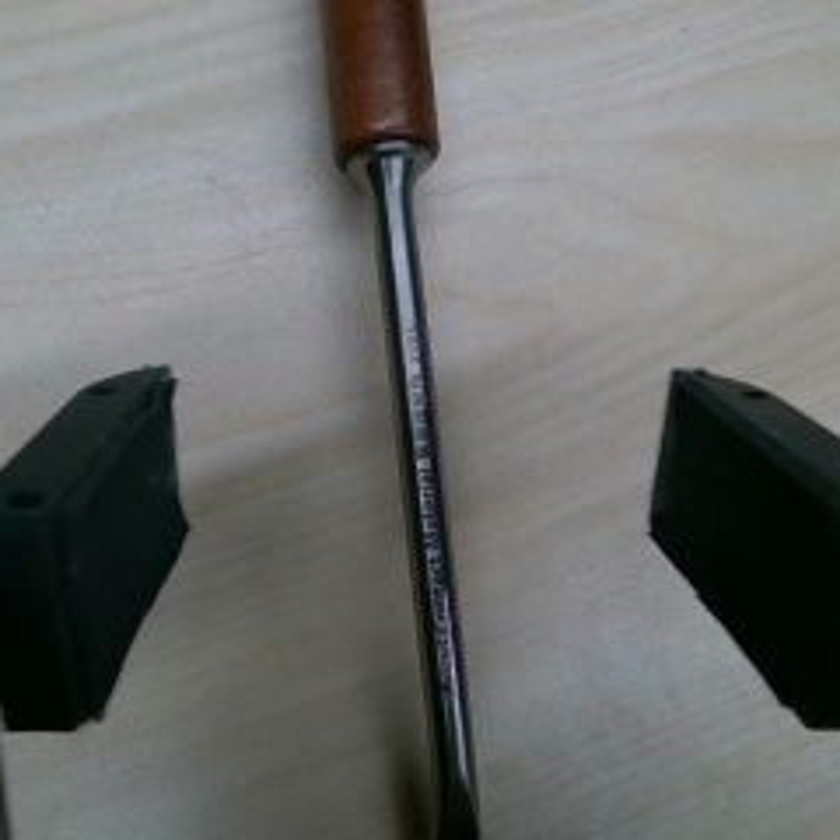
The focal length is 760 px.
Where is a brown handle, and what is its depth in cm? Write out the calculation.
Pixel: (379, 61)
Opposite edges: (332, 84), (433, 75)
Apparent size = √((433 - 332)² + (84 - 75)²) = 101 px
True size ≈ 1.6 cm
Distance from the camera = focal length · true size / apparent size = 760 · 1.6 / 101 = 12.0 cm
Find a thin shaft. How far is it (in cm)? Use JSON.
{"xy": [390, 166], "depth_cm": 12.0}
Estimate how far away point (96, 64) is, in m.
0.133
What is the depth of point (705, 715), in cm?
13.4
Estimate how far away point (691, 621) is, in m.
0.136
